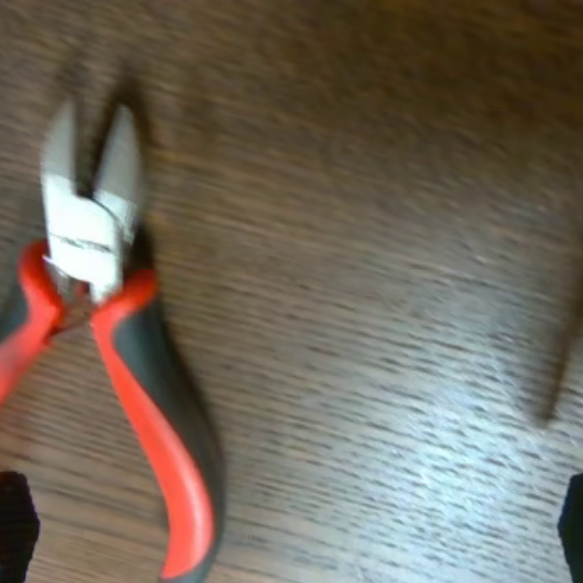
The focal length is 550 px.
Operator: In the wrist image, what vertical offset does the pliers have from the end effector's pointing axis? A rough figure will do. Don't use digits.
Robot: Up four centimetres
Operator: The pliers is to the right of the end effector, true?
Robot: Nope
Operator: How far into the scene is the pliers, counting from the camera? A rough figure will do. Don't use digits.
Robot: Nine centimetres
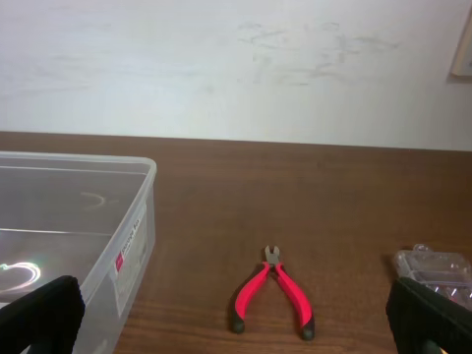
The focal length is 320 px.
Operator: The pliers is to the right of the end effector, true?
Robot: Yep
Operator: How far into the scene is the container at (36,216), counting from the camera? A rough figure will do. Don't use digits.
Robot: Thirty-six centimetres
